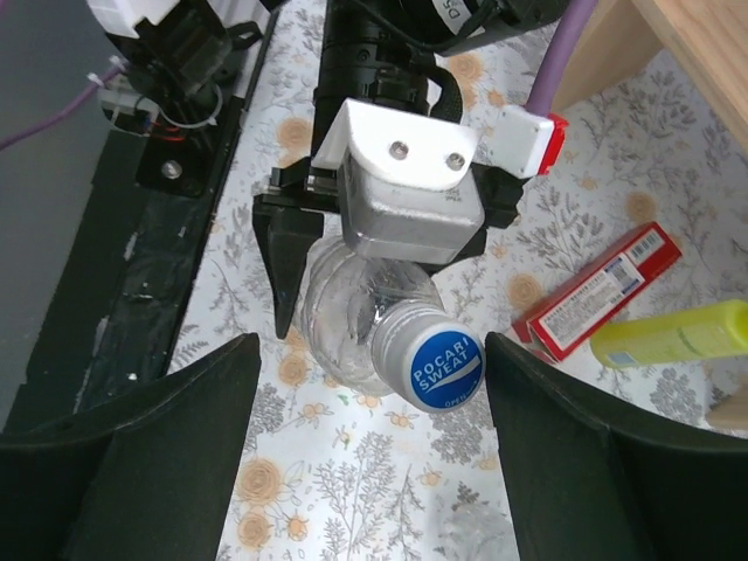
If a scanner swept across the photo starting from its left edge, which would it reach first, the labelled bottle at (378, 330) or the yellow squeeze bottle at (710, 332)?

the labelled bottle

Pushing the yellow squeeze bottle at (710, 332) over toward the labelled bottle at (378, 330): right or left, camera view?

left

